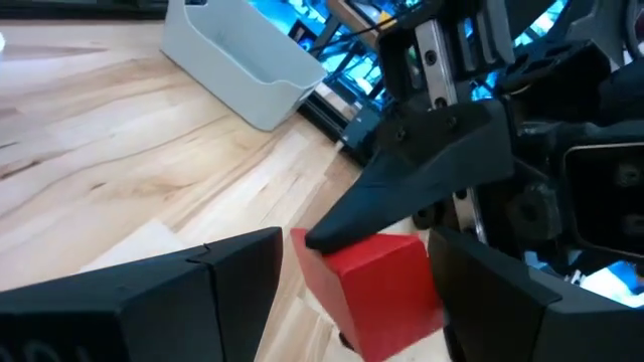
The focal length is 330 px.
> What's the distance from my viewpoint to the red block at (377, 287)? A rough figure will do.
about 9 centimetres
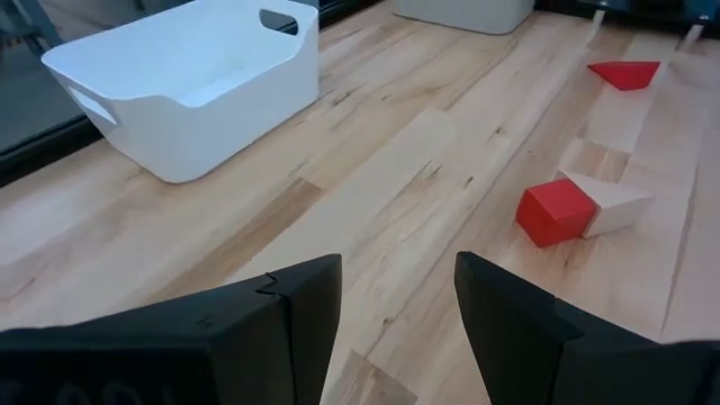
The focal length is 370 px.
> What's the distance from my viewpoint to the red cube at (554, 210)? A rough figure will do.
about 22 centimetres
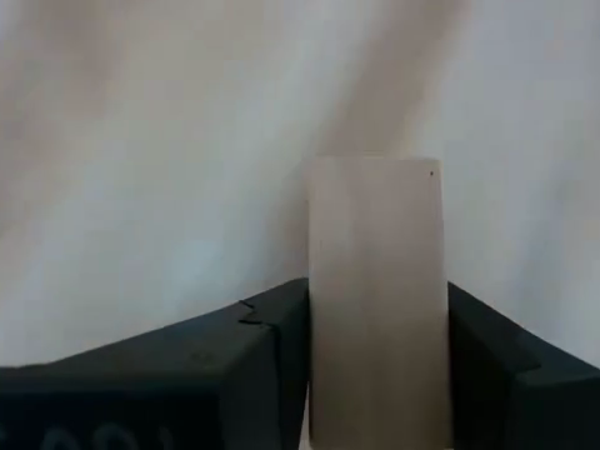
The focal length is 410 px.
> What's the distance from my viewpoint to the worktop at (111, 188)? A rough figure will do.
about 12 centimetres
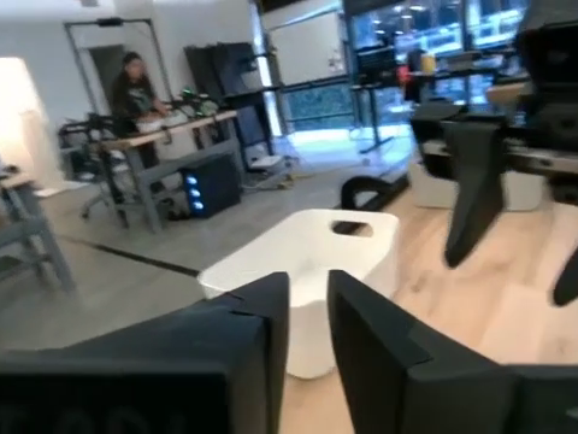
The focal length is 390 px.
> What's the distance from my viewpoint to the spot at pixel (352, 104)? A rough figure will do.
about 465 centimetres
